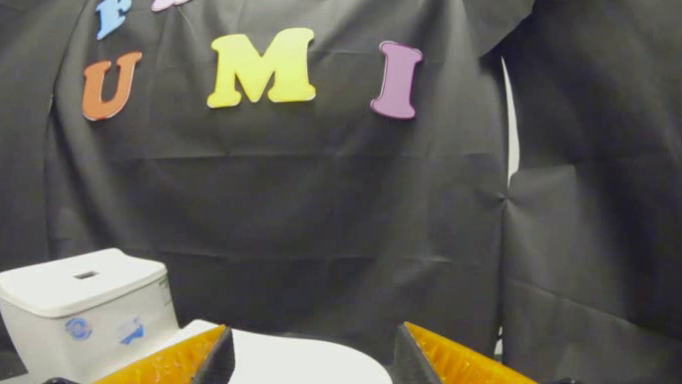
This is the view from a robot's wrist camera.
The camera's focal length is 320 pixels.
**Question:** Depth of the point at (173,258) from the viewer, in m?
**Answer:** It's about 1.113 m away.

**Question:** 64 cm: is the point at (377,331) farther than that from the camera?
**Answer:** Yes

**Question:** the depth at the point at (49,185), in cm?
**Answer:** The depth is 98.8 cm.

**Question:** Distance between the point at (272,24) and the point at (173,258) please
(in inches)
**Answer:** 43.5 in

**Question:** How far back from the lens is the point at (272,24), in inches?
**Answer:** It's about 40.7 in away.

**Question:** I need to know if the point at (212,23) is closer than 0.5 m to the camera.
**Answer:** No

